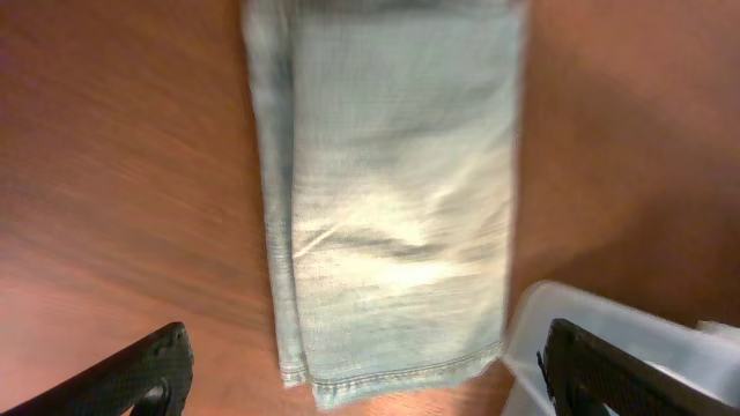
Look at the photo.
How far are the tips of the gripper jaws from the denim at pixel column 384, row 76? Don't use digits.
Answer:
seventeen centimetres
